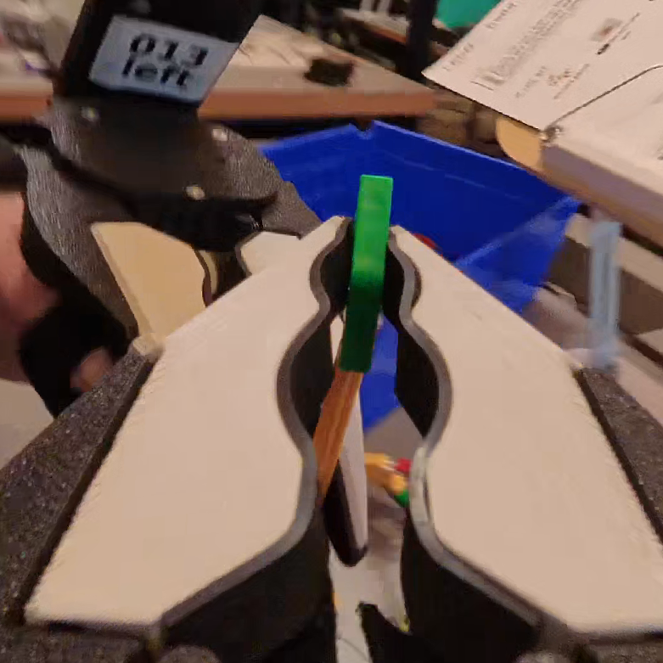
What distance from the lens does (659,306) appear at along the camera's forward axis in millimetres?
597

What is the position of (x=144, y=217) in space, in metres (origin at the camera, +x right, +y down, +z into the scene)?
(-0.052, -0.033, 0.198)

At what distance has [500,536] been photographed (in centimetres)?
7.1

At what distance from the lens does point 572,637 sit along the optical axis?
6.3 cm

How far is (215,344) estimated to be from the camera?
99mm

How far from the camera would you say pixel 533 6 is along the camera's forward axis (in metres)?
0.452

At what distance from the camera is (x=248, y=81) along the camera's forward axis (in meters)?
0.898

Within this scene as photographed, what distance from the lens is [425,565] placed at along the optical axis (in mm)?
72

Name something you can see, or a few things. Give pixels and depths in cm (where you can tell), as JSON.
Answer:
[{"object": "green connector", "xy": [369, 262], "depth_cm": 12.4}, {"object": "orange rod", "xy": [336, 420]}]

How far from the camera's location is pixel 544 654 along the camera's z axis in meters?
0.061
